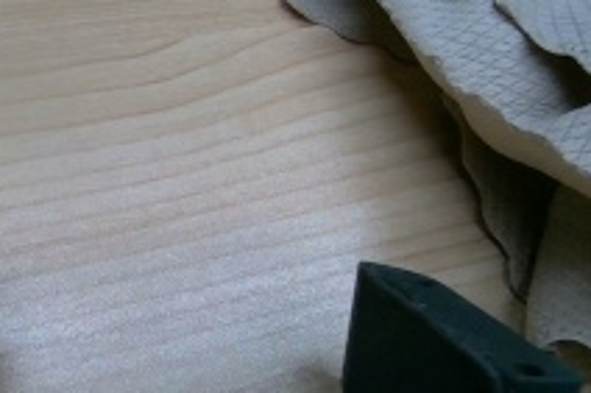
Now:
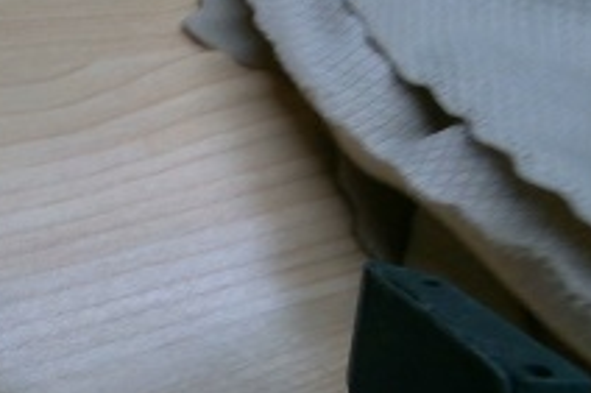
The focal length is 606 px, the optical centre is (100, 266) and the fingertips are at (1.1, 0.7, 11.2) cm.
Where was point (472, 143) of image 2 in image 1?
out of view
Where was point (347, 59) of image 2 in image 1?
[470, 29]
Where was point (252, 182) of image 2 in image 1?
[362, 163]
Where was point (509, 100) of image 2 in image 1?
out of view
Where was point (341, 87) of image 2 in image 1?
[464, 60]
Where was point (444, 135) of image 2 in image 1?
out of view
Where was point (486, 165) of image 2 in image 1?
out of view
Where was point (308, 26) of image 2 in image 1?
out of view
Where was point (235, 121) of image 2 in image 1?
[342, 98]
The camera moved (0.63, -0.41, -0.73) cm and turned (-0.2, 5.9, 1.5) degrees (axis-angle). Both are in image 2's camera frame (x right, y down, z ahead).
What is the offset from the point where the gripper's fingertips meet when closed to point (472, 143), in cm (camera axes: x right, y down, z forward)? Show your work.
Same point in image 1: out of view, so can't triangulate
Depth by eye ≈ 12.6 cm
Right of the camera = (x - centre x) × depth / focal length = (472 - 100) × 12.6 / 606 = 7.7 cm
Down from the camera = (y - centre y) × depth / focal length = (143 - 266) × 12.6 / 606 = -2.6 cm
Offset = (right, down, depth) - fingertips = (7.7, -2.6, 12.6) - (1.1, 0.7, 11.2) = (6.6, -3.3, 1.4) cm
Between the fingers? no
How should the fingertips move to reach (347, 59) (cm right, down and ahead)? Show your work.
Same point in image 1: (470, 29)
Lens distortion: small
With the camera's turn undone = (470, 29) rotated by (0.2, -5.9, -1.5) degrees = (384, 31)
Shift in x = 384 - 347 = 37 px
Pixels from centre = 384 - 100 = 284 px
Depth = (focal length × move right - pixels from centre × move ahead) / shift = (606 × 0.63 - 284 × (-0.73)) / 37 = (381.78 - (-207.32)) / 37 = 589.1 / 37 = 15.9 cm
Right of the camera = (x - centre x) × depth / focal length = (347 - 100) × 15.9 / 606 = 6.5 cm
Down from the camera = (y - centre y) × depth / focal length = (59 - 266) × 15.9 / 606 = -5.4 cm
Offset = (right, down, depth) - fingertips = (6.5, -5.4, 15.9) - (1.1, 0.7, 11.2) = (5.4, -6.1, 4.7) cm
Between the fingers? no
